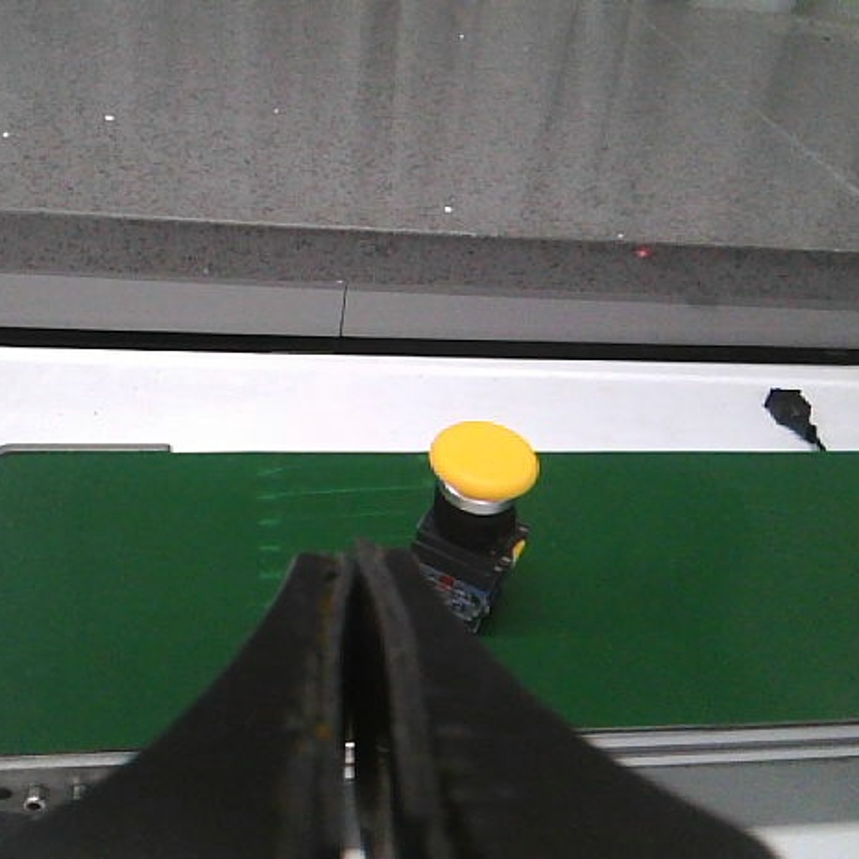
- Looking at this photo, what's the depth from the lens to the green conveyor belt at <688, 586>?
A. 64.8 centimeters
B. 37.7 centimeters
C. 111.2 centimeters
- B
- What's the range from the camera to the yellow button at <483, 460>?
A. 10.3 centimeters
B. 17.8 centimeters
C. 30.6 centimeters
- C
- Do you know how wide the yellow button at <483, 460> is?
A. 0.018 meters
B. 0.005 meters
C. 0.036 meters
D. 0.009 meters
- C
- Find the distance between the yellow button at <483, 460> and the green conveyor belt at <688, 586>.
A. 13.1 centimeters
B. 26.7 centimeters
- A
